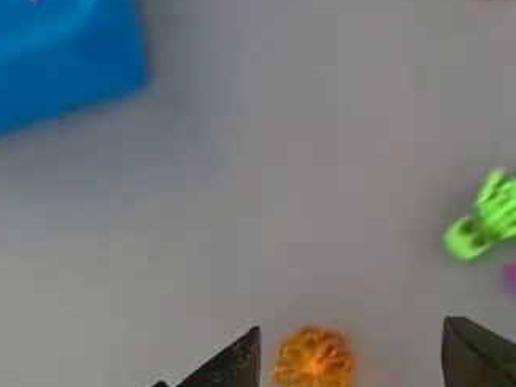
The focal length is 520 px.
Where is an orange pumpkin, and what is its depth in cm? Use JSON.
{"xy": [313, 367], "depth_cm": 14.3}
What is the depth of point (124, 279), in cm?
16.6
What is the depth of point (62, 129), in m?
0.17
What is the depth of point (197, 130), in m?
0.17
